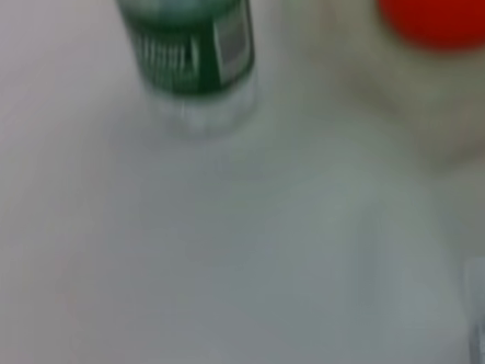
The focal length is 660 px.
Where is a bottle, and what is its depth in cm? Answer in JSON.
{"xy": [183, 2], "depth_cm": 27.7}
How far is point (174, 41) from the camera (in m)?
0.29
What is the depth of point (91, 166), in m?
0.34
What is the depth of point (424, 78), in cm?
37.5
